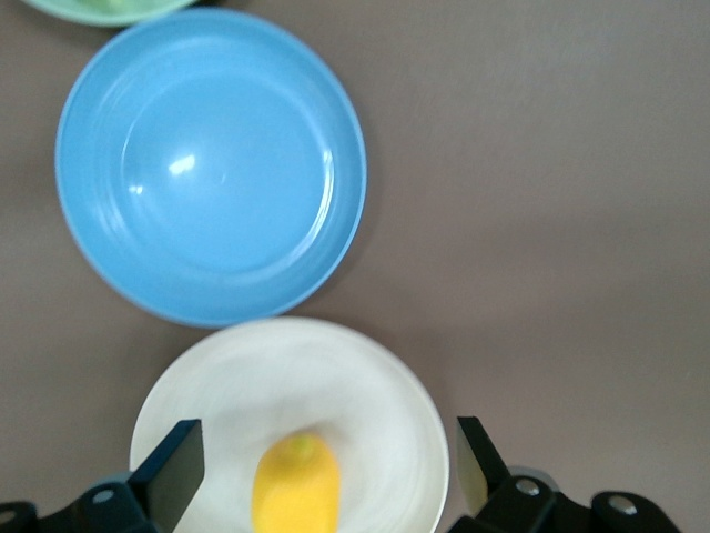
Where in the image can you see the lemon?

(295, 489)

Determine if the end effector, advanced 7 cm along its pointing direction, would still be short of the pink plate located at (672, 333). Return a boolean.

no pink plate visible

